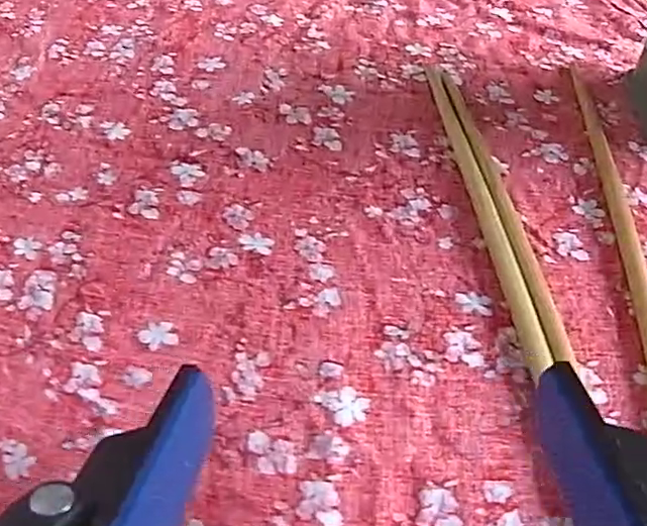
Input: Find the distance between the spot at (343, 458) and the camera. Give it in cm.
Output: 15.3 centimeters from the camera.
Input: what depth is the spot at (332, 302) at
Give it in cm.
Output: Roughly 18.3 centimeters from the viewpoint.
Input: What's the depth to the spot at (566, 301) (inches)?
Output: The spot at (566, 301) sits about 7.3 inches away.
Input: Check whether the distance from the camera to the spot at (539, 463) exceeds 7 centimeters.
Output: Yep.
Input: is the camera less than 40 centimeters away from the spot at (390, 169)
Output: Yep.
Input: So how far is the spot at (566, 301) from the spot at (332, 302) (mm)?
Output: Just about 73 millimeters.
